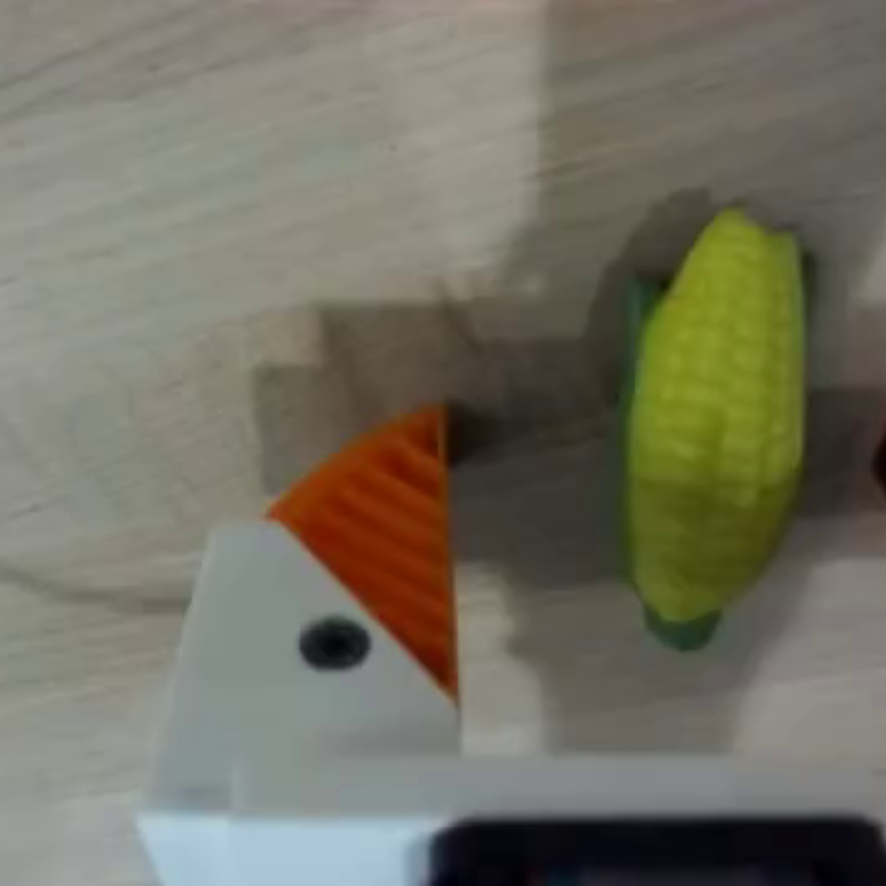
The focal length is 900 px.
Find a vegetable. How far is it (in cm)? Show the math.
Pixel: (717, 419)
Endpoints: (623, 429), (806, 429)
Span in pixels = 806 − 623 = 183 px
Real span ≈ 3.4 cm
Distance = focal length × real span ÷ span in pixels = 900 × 3.4 ÷ 183 = 16.7 cm
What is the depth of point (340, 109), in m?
0.166
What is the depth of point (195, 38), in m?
0.161
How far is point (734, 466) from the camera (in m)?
0.168
